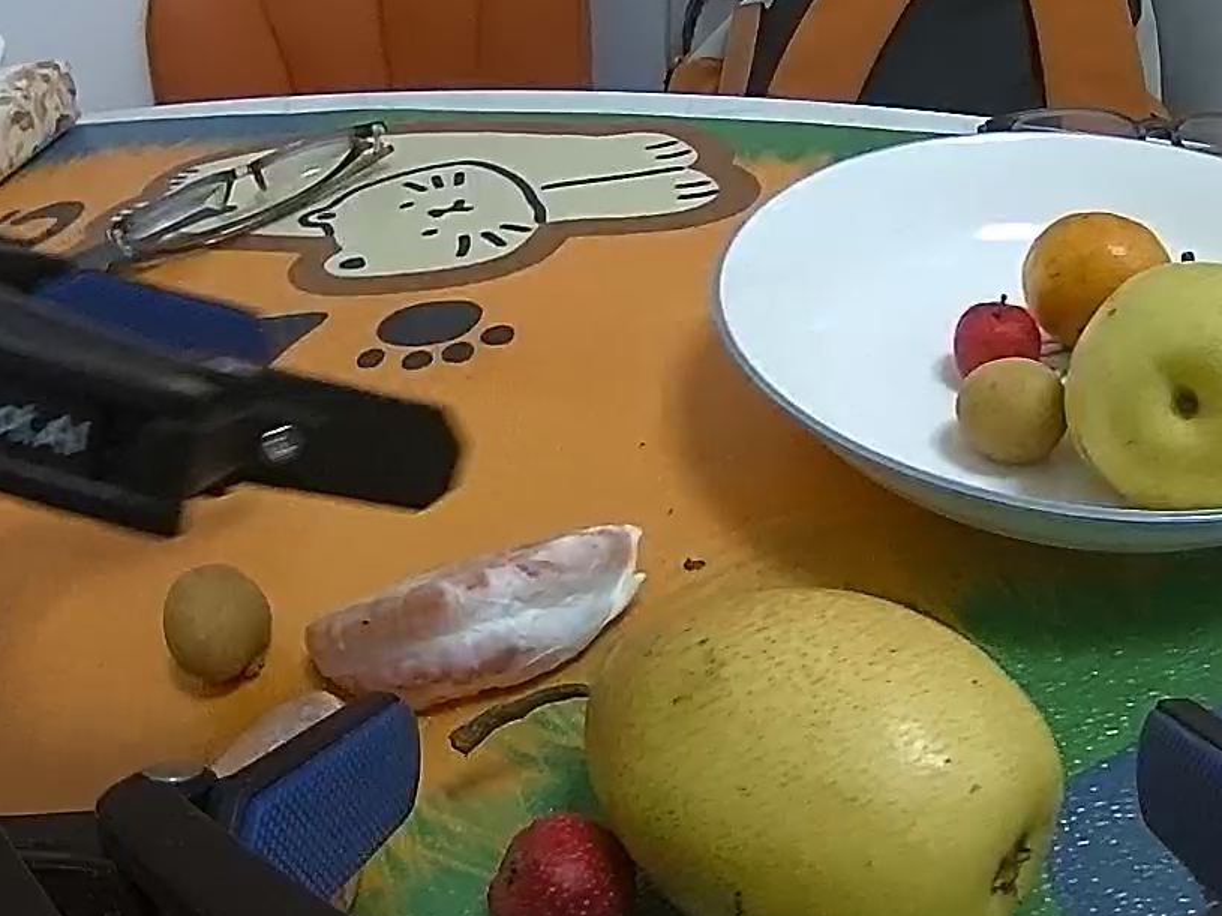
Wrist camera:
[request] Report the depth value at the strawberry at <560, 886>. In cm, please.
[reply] 16.6
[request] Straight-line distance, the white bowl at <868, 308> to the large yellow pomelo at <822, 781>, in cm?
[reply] 19.9
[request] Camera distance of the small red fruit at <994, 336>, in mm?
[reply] 290
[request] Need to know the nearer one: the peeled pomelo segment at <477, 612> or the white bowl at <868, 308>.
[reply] peeled pomelo segment
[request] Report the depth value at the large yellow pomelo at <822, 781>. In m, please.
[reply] 0.145
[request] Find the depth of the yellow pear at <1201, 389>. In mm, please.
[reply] 210
